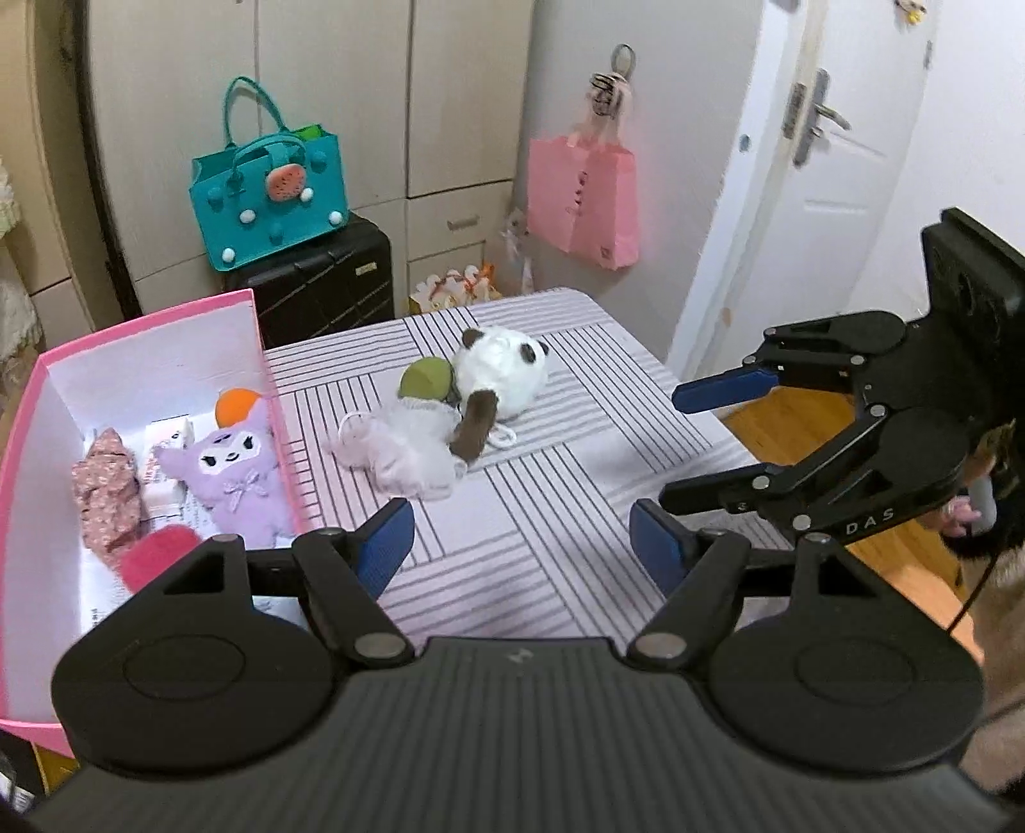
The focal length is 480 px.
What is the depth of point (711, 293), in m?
0.95
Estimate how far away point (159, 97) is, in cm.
56.3
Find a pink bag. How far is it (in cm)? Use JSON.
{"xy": [587, 193], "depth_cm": 96.9}
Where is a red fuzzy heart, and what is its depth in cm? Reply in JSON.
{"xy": [157, 555], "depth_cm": 21.9}
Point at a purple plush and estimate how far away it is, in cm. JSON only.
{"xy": [234, 468], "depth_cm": 27.4}
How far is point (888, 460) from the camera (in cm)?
13.7
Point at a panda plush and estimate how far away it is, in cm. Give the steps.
Position in the image: (507, 375)
Opposite edges: (498, 444), (500, 326)
Size in pixels = √((500 − 498)² + (444 − 326)²) = 118 px
True size ≈ 9.2 cm
Distance from the camera = focal length × true size / size in pixels = 480 × 9.2 / 118 = 37.4 cm
